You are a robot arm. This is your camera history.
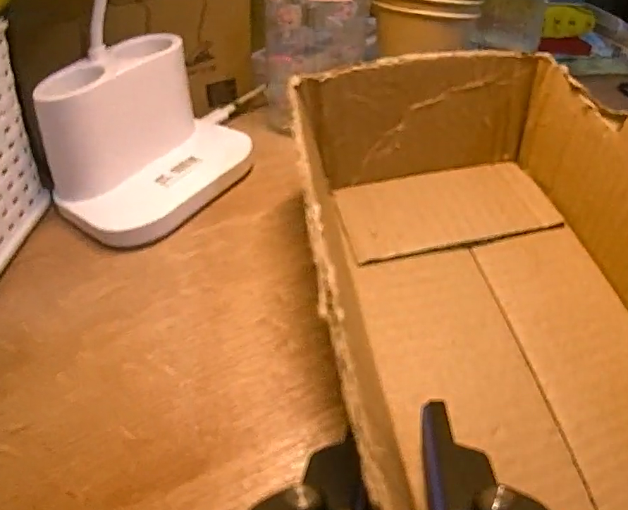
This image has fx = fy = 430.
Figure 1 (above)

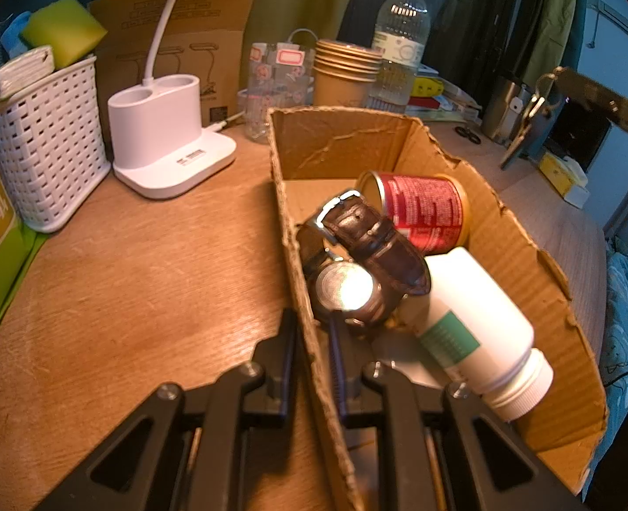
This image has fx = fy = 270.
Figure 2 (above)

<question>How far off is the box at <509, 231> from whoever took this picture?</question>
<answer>Roughly 0.127 metres</answer>
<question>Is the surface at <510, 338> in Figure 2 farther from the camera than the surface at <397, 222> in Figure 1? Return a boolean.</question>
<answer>False</answer>
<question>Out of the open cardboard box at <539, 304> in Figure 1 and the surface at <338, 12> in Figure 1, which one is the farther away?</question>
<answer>The surface at <338, 12> in Figure 1</answer>
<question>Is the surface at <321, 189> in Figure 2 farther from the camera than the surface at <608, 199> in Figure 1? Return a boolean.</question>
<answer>True</answer>
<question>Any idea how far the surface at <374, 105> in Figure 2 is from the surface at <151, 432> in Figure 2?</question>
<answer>Roughly 0.351 metres</answer>
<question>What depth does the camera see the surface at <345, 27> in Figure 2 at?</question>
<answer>Roughly 0.367 metres</answer>
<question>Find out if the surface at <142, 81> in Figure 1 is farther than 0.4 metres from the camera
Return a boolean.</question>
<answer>False</answer>
